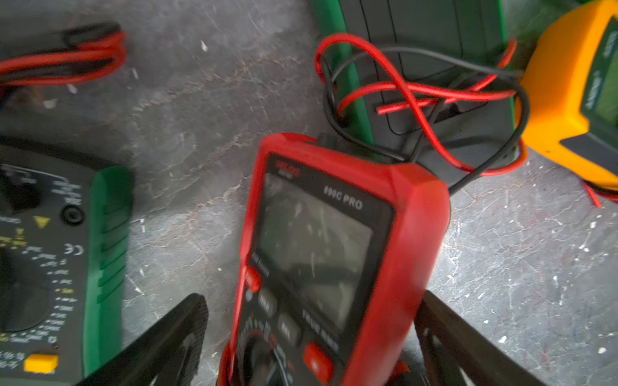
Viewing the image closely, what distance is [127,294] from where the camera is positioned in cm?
14.1

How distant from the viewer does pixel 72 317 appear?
0.113 meters

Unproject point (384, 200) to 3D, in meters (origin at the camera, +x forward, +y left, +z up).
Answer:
(0.066, -0.023, -0.004)

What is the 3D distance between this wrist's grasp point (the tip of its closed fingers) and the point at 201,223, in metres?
0.084

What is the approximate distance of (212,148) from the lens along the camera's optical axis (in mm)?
128

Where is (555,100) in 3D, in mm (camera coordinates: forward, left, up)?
(105, -120, 38)

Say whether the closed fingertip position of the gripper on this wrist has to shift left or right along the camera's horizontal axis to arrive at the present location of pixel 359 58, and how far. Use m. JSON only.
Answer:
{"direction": "right", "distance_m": 0.023}

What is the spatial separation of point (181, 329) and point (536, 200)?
0.763 feet

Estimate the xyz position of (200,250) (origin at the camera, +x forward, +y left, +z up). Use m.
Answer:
(0.140, 0.070, -0.040)

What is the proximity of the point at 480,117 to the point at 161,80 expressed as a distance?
6.65 inches

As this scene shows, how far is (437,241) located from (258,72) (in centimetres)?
11.6

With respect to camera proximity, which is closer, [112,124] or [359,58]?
[359,58]

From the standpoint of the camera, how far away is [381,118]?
10.2 cm

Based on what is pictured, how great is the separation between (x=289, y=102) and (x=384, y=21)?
0.195ft

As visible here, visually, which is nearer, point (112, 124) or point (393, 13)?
point (393, 13)

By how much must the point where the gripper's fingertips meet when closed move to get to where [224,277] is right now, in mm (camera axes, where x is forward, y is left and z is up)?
(51, 57, -9)

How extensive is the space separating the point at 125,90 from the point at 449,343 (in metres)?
0.182

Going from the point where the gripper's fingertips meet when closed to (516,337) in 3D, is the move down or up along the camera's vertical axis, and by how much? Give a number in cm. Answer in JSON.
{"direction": "down", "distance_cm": 7.3}

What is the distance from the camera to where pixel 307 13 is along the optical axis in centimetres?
11.8

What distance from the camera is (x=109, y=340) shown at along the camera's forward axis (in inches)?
5.18

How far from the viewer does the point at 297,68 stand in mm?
124

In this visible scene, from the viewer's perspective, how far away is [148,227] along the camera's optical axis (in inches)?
5.27

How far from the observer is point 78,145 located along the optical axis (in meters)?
0.120

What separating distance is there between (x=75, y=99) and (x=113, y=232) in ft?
0.229

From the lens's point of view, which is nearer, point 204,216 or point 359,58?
point 359,58
